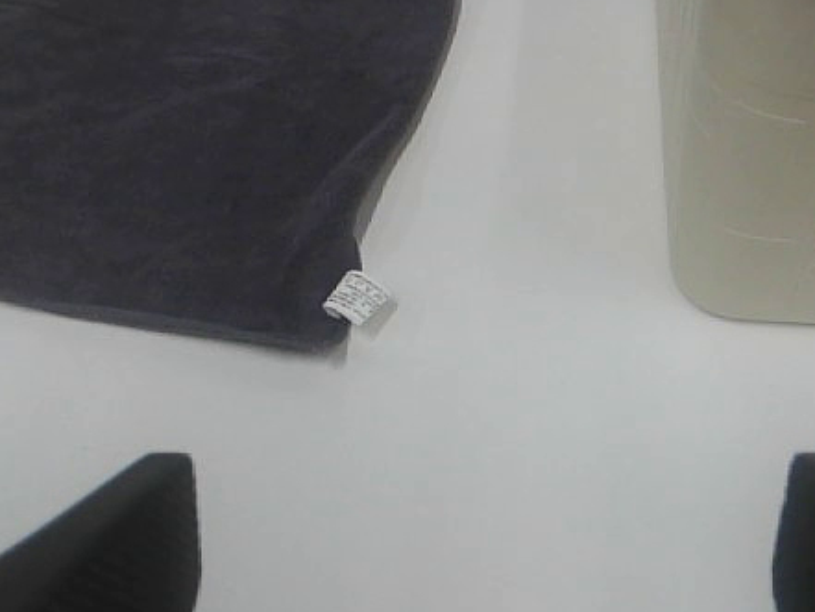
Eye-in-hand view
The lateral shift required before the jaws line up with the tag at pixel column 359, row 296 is 54 millimetres left.
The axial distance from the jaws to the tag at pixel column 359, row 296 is 300 millimetres.
